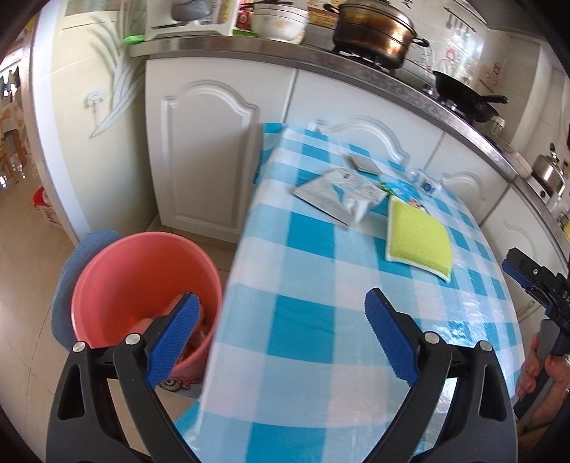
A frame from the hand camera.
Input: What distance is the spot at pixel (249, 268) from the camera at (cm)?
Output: Around 19.6 centimeters.
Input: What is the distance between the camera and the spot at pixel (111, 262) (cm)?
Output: 25.5 centimeters from the camera.
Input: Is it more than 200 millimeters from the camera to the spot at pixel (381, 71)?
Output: Yes
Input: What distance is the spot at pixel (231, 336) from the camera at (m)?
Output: 0.150 meters or so.
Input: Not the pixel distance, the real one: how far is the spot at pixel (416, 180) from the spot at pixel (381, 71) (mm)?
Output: About 263 millimeters.
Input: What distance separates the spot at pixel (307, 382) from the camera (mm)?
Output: I'd say 137 millimeters.
